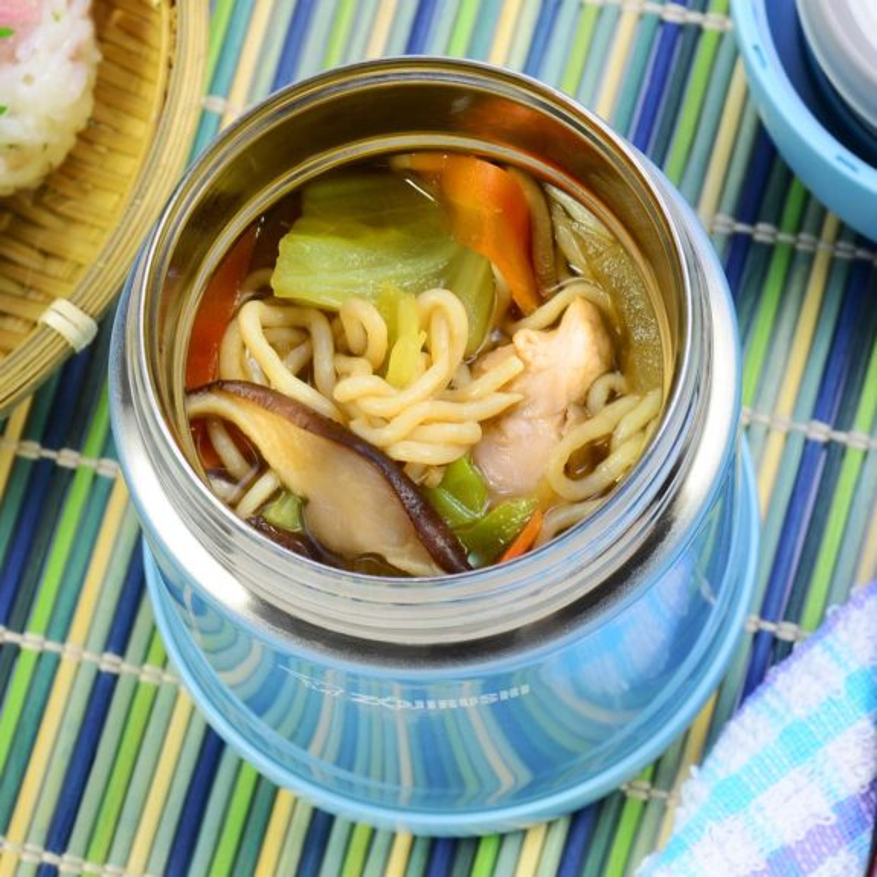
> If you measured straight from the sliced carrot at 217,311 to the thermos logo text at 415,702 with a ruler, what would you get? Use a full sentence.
The 3D distance between the sliced carrot at 217,311 and the thermos logo text at 415,702 comes to 6.6 centimeters.
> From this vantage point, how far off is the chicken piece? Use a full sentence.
The chicken piece has a depth from the camera of 34.3 centimeters.
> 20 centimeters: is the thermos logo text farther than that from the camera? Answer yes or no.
Yes
